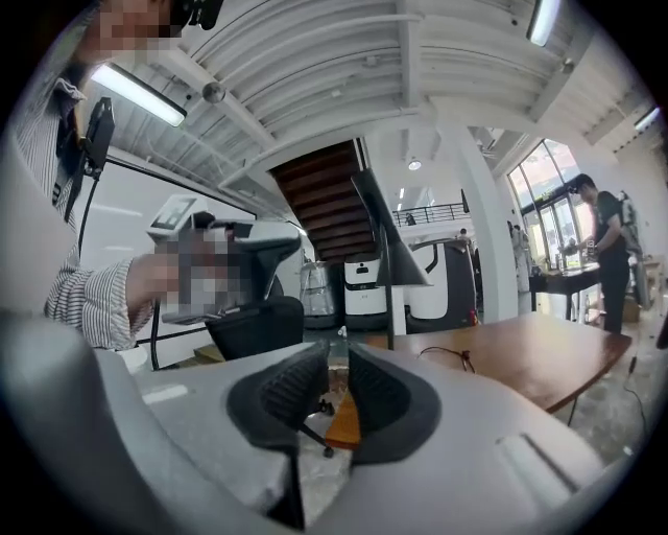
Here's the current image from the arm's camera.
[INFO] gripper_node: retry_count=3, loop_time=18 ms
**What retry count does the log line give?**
3

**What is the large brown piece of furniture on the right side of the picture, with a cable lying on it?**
A wooden table

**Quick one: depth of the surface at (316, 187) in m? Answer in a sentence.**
The surface at (316, 187) sits about 2.31 metres away.

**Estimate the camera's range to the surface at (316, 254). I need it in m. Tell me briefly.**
3.50 metres.

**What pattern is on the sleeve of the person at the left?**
Stripes

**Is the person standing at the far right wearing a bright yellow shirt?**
No, it's dark

